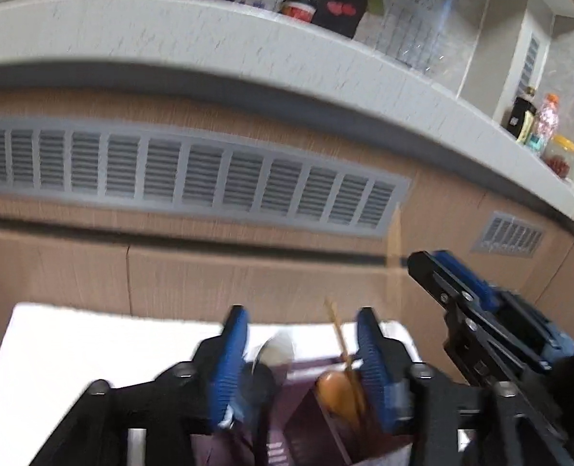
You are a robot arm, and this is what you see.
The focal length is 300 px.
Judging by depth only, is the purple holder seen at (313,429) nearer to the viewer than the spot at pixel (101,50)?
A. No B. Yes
A
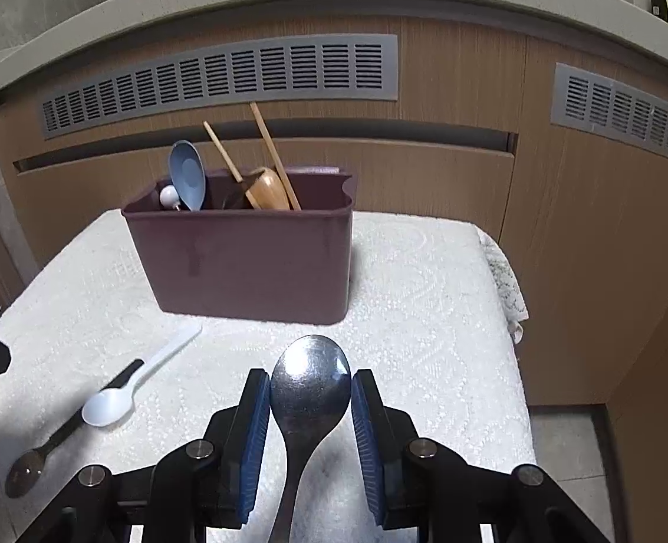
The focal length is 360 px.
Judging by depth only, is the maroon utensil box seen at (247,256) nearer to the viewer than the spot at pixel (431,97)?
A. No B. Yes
B
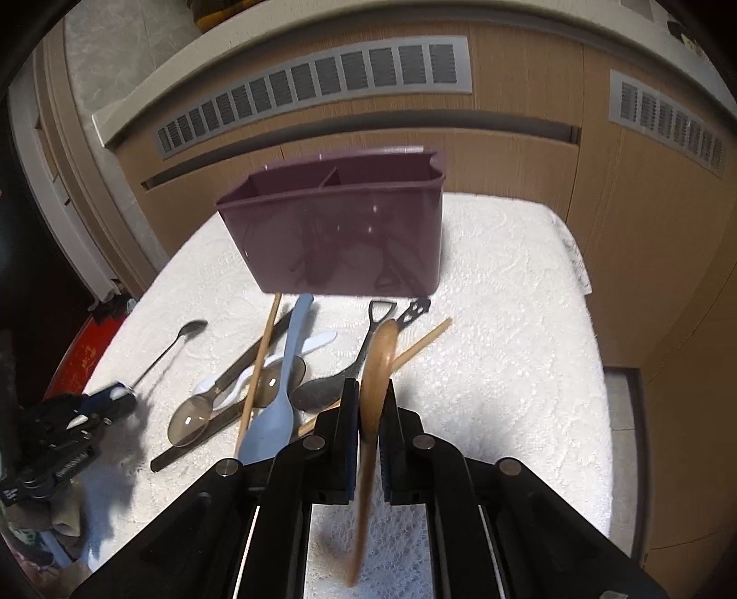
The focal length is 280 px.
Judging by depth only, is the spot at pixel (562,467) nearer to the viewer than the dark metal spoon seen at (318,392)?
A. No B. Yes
B
